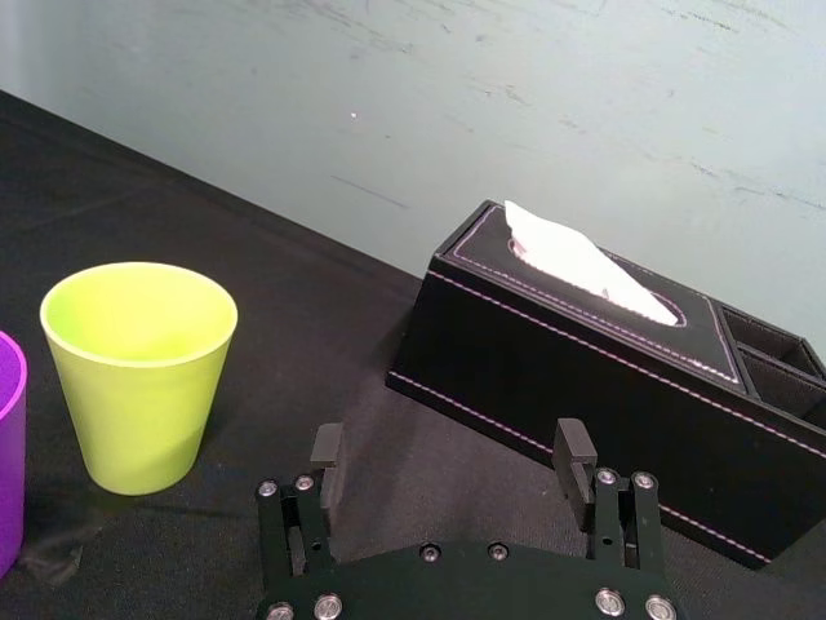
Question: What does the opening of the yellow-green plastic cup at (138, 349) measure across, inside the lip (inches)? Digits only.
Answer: 2.4

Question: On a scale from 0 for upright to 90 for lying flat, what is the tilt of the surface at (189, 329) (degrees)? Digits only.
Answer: 9

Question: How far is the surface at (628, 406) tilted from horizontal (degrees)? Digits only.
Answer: 89

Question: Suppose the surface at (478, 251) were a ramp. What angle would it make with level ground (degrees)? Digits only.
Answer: 1

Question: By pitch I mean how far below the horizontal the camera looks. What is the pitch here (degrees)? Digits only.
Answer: 31

